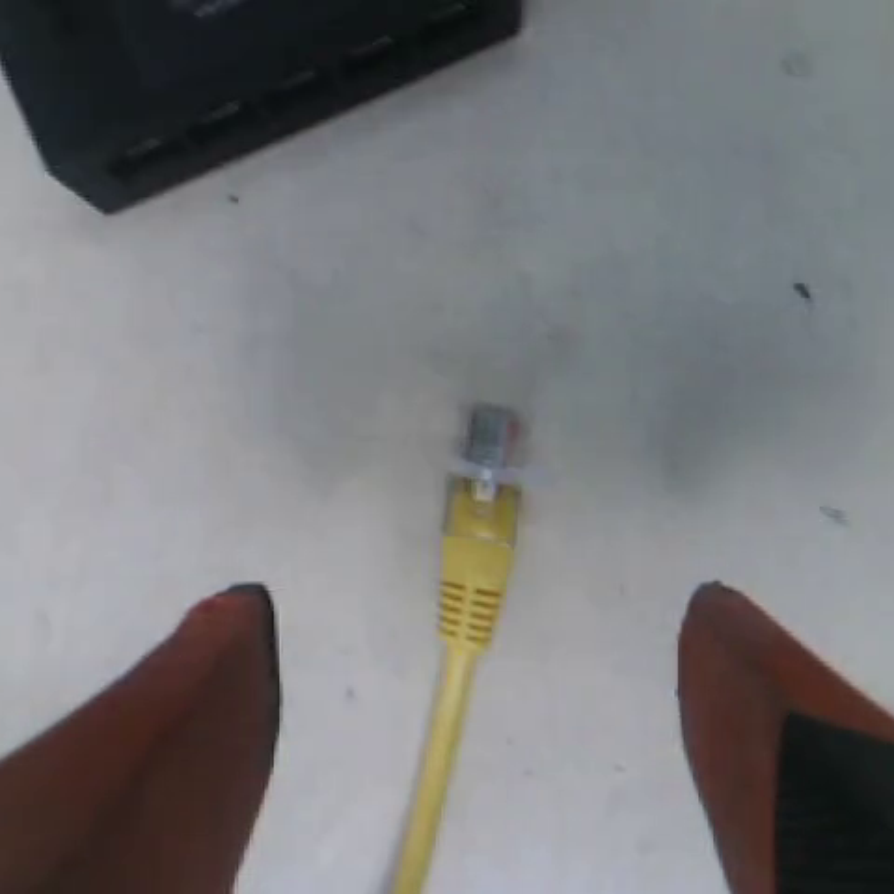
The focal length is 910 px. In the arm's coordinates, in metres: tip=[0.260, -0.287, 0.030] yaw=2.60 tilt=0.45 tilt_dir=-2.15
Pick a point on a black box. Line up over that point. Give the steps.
Black box: at (144, 94)
Where the gripper would land: (480, 616)
Gap right in the picture: about -0.053 m
Gap up in the picture: about 0.082 m
Picture right, in the arm's axes = (cos(yaw), sin(yaw)) = (cos(2.60), sin(2.60)) = (-0.857, 0.516)
Picture up, in the arm's axes = (-sin(yaw), cos(yaw)) = (-0.516, -0.857)
Move = gap right * picture right + gap up * picture up = -0.053 * (-0.857, 0.516) + 0.082 * (-0.516, -0.857) = (0.003, -0.098) m
Goal = tip + move = (0.260, -0.287) + (0.003, -0.098) = (0.263, -0.385) m
Length of the move = sqrt(0.003^2 + (-0.098)^2) = 0.098 m
Lined up before the move (within 0.02 m)? 0.098 >= 0.02, so no
